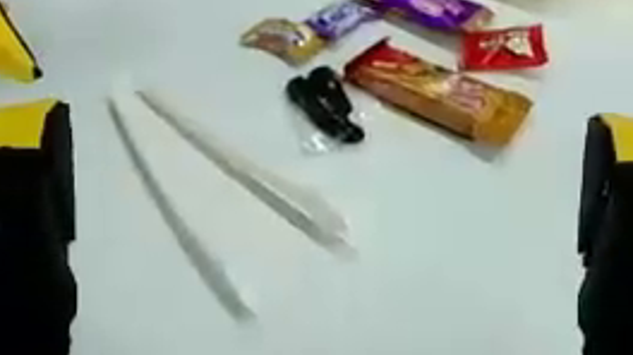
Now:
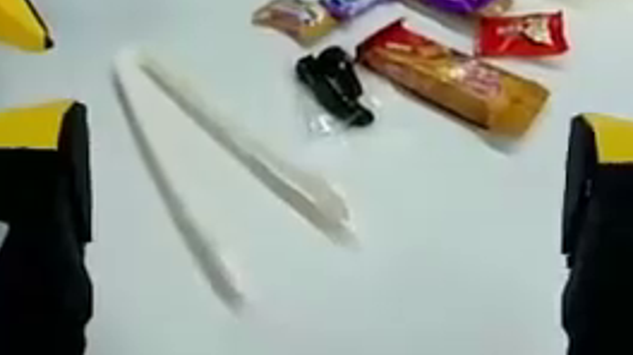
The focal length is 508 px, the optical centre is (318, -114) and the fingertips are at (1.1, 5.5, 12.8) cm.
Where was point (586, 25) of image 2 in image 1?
[565, 36]
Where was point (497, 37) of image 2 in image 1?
[479, 51]
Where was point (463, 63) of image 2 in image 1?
[448, 78]
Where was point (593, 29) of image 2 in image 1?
[572, 40]
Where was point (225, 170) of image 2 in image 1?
[224, 190]
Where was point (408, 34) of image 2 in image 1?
[394, 52]
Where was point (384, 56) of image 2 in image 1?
[371, 74]
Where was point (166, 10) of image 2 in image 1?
[153, 34]
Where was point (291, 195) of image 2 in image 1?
[289, 212]
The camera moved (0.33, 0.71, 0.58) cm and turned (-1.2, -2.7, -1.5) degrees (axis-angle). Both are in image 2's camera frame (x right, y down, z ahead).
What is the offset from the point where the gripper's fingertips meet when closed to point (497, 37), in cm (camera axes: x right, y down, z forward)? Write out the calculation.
Match in image 1: (479, 51)
Lens distortion: too large to triangulate
Depth by eye ≈ 22.8 cm
Right of the camera ≈ 8.7 cm
Down from the camera ≈ 7.3 cm
From the fingertips = (right, down, depth) − fingertips = (8.7, 7.3, 22.8) − (1.1, 5.5, 12.8) = (7.6, 1.8, 10.0) cm
Between the fingers? no
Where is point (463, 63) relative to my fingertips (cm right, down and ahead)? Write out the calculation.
Match in image 1: (448, 78)
Lens distortion: too large to triangulate
Depth by eye ≈ 20.1 cm
Right of the camera ≈ 6.2 cm
Down from the camera ≈ 7.6 cm
From the fingertips = (right, down, depth) − fingertips = (6.2, 7.6, 20.1) − (1.1, 5.5, 12.8) = (5.1, 2.1, 7.3) cm
Between the fingers? no
